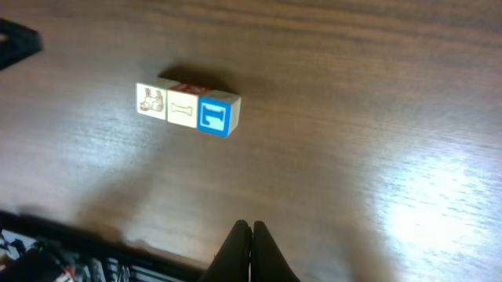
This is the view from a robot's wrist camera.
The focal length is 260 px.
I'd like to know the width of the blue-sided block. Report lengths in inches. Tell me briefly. Approximately 1.1 inches.
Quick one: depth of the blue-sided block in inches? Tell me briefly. About 8.7 inches from the camera.
